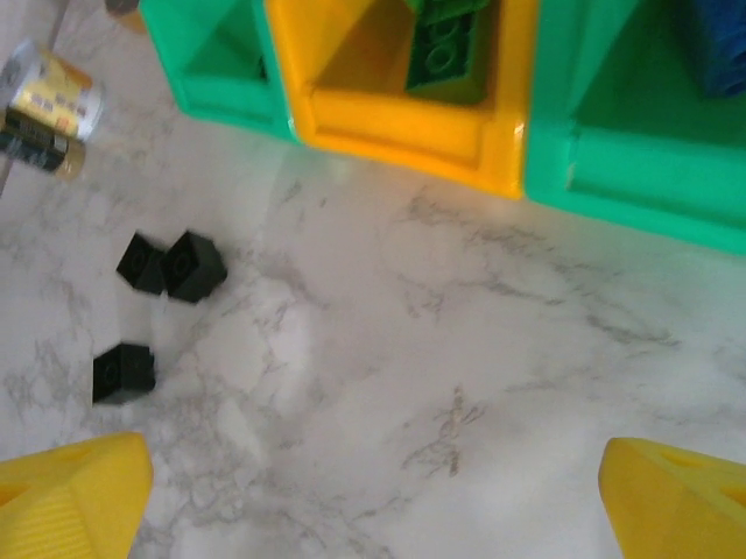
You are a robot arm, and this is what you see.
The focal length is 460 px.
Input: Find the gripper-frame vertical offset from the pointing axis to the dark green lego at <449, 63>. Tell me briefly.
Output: You'd move 7.6 cm up.
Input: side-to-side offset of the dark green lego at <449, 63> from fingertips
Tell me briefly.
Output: Maybe 3.1 cm to the right.
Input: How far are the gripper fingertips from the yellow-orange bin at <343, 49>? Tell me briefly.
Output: Around 20.1 cm to the yellow-orange bin.
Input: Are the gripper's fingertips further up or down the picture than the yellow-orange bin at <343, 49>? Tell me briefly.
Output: In the picture, the gripper's fingertips appear further down.
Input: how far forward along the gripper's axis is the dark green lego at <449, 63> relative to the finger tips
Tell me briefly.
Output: The dark green lego at <449, 63>: 15.1 cm.
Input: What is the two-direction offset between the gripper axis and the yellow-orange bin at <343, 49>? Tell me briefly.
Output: You'd move 1.7 cm to the left and 8.3 cm up.
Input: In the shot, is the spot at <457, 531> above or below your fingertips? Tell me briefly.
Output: In the shot, the spot at <457, 531> is below the fingertips.
